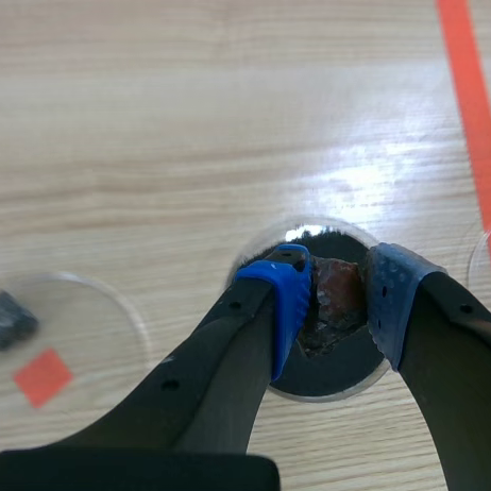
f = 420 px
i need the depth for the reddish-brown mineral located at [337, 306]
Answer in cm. About 14.6 cm.
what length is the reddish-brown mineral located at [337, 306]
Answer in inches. About 1.3 in.
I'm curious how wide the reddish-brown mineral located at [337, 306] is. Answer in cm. About 2.0 cm.
